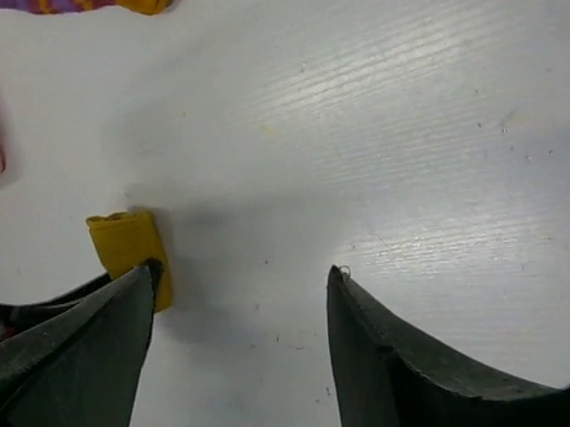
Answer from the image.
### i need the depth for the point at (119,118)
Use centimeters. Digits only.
40.2

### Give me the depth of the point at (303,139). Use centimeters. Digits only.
30.9

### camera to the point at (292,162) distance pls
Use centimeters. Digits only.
32.0

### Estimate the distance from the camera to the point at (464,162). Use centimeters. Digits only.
25.9

